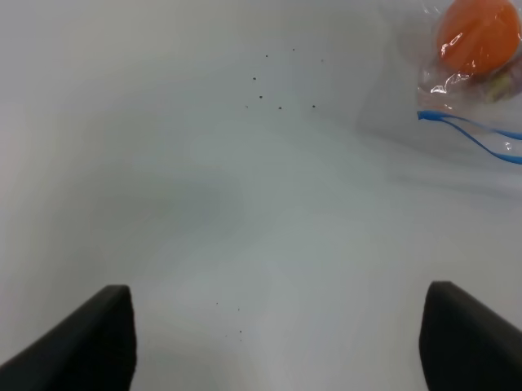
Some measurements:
The distance from the fingertips to the blue strip at column 426, row 114 is 15.6 inches.
